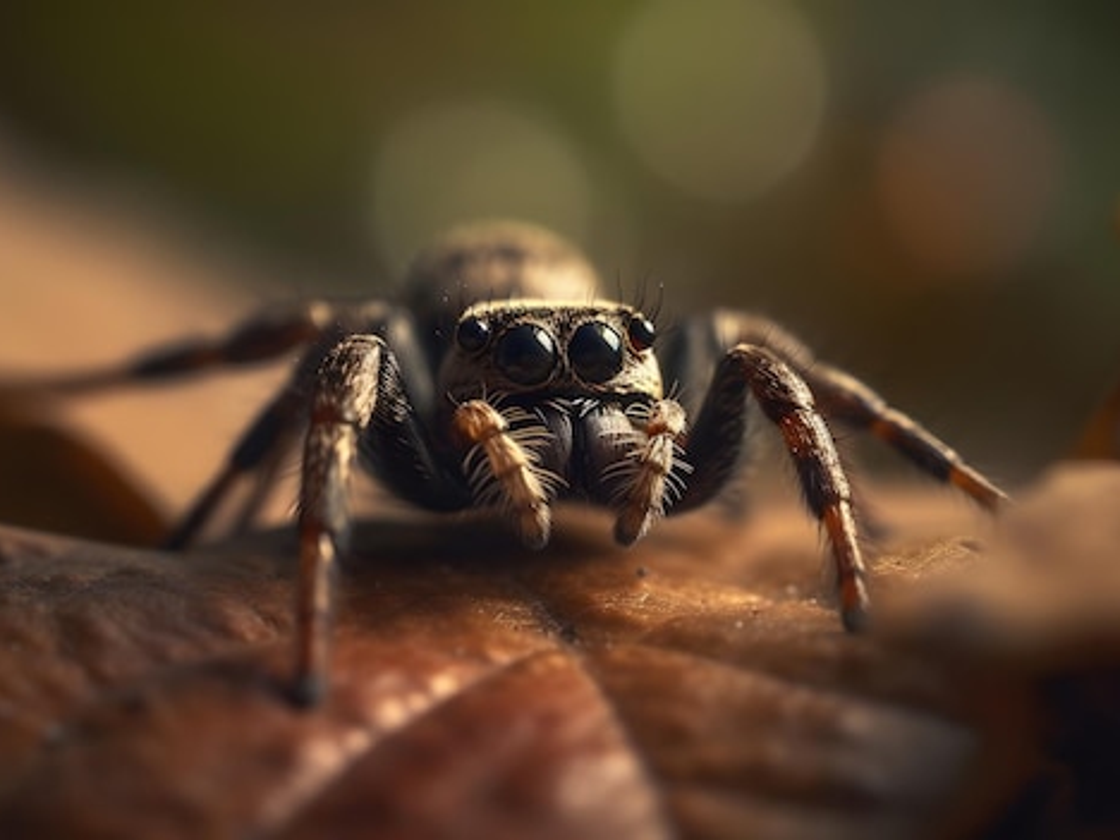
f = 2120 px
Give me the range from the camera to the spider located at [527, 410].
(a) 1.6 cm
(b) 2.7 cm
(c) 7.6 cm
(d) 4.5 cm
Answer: b
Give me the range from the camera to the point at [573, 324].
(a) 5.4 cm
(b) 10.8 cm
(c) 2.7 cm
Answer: c
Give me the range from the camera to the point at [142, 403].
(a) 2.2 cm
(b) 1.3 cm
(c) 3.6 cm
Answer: c
